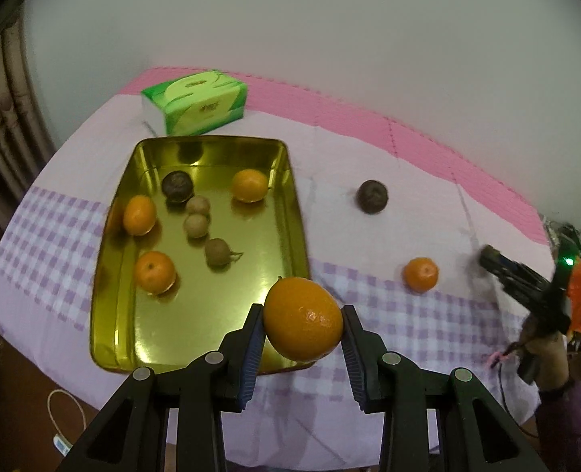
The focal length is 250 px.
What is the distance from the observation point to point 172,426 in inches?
5.71

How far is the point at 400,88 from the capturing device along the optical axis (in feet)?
1.363

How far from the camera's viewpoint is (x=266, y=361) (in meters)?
0.194

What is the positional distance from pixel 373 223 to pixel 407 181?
135 millimetres

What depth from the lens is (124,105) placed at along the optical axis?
333mm

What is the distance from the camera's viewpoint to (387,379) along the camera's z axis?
0.212 ft

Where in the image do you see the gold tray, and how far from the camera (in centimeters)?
(204, 328), 19.7 centimeters

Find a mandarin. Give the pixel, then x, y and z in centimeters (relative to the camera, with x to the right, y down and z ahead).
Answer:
(421, 274), at (14.6, 4.2, 24.5)

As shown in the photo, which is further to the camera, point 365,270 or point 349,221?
point 349,221

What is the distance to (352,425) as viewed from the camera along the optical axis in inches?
6.81

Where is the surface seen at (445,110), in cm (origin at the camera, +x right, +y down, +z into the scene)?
(34.3, -28.7, 42.2)

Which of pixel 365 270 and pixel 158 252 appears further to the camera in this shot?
pixel 365 270

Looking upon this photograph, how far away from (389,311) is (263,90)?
0.437 metres

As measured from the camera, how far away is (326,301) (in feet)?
0.332

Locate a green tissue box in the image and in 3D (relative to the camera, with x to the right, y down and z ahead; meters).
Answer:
[196, 101], at (-0.123, -0.174, 0.270)

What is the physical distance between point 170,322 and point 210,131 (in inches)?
10.49

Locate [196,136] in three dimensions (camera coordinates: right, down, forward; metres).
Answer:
(-0.106, -0.113, 0.249)

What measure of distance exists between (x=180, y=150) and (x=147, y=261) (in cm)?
14.2

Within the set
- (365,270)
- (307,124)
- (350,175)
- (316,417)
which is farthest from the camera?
(307,124)

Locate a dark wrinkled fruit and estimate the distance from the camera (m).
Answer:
(177, 186), 0.240 m

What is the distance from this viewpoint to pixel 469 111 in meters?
0.400
